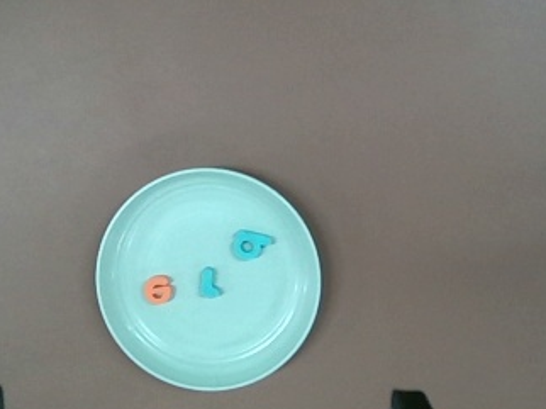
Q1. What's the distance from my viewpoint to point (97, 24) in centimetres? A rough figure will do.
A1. 58

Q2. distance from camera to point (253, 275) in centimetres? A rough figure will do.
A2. 60

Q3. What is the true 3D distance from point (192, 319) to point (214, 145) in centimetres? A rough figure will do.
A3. 16

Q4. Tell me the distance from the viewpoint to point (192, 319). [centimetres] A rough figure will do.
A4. 60

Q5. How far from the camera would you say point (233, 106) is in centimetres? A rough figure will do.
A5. 58

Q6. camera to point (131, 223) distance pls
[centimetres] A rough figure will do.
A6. 59

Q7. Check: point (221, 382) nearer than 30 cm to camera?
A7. no

